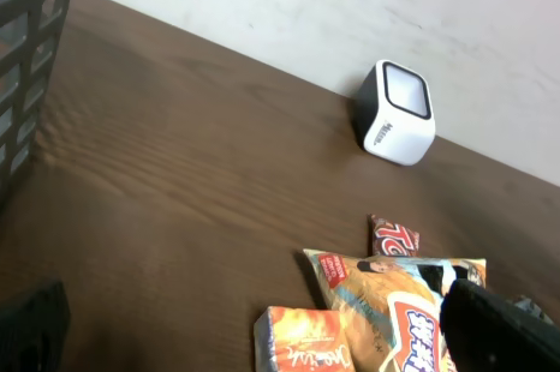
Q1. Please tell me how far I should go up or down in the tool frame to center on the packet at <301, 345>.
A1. Down 4.7 in

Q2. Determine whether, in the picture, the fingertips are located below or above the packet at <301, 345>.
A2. Above

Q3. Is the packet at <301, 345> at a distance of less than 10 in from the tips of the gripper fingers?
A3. Yep

